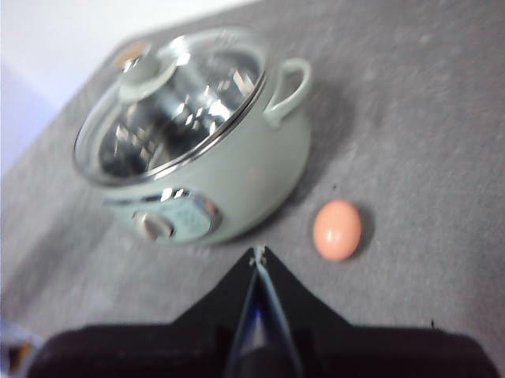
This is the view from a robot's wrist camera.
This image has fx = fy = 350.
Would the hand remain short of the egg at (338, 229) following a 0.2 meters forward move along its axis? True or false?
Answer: false
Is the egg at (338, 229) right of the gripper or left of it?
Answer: right
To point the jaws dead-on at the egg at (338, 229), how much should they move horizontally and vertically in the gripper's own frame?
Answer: right by 0.072 meters; down by 0.077 meters
